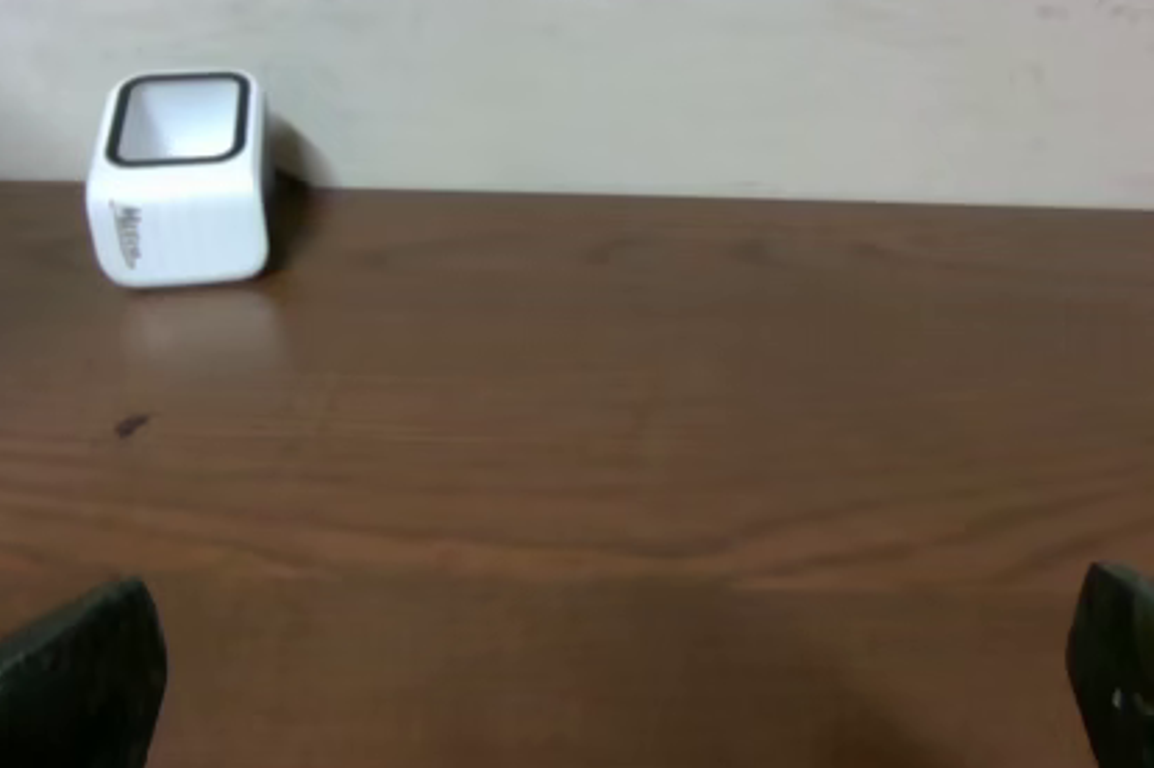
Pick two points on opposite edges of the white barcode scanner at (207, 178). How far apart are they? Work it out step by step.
Physical size ~ 8.9 cm
Edges: (90, 178), (271, 178)
Size in pixels = 271 - 90 = 181 px
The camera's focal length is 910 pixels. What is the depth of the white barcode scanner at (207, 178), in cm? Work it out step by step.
Depth = focal length * physical size / size in pixels = 910 * 8.9 / 181 = 44.7 cm
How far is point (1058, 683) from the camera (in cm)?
28.2
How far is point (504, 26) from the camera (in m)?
0.560
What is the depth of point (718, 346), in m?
0.450
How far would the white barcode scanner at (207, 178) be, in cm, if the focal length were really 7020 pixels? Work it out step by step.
Depth = focal length * physical size / size in pixels = 7020 * 8.9 / 181 = 345.2 cm
